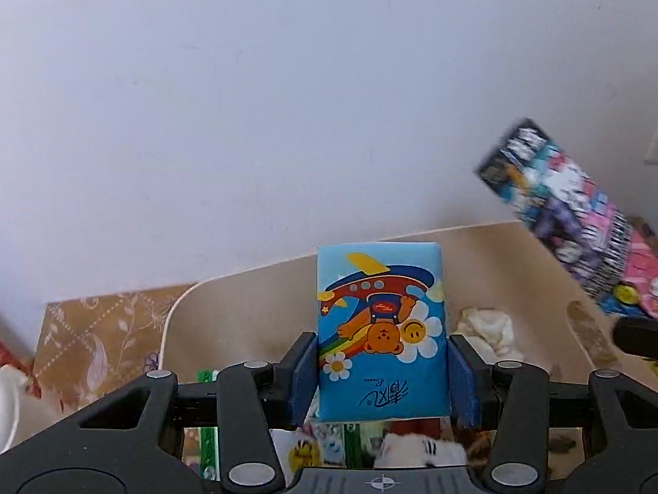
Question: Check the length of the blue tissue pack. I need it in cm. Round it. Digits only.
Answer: 6

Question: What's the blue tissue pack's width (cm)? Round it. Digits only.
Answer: 4

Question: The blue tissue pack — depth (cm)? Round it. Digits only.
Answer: 14

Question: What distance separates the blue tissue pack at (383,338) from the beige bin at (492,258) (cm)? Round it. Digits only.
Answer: 22

